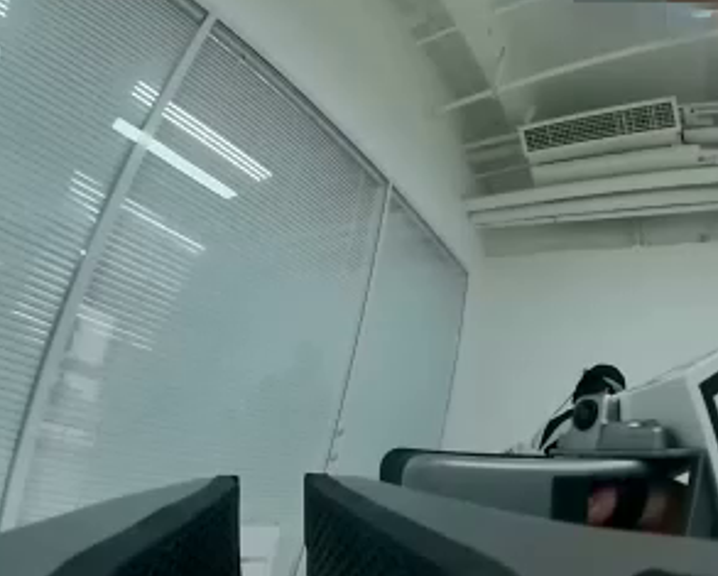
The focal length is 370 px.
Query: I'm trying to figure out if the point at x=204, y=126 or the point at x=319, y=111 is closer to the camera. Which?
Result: point at x=204, y=126
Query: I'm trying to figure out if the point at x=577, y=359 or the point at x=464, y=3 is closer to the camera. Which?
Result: point at x=464, y=3
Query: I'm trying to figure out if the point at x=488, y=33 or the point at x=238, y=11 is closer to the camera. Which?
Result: point at x=238, y=11
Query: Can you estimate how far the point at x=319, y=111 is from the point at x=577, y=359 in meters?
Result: 2.03
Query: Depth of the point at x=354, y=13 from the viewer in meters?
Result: 1.73
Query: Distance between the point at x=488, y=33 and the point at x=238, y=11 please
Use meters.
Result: 1.52
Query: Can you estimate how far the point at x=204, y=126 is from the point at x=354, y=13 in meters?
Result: 1.25
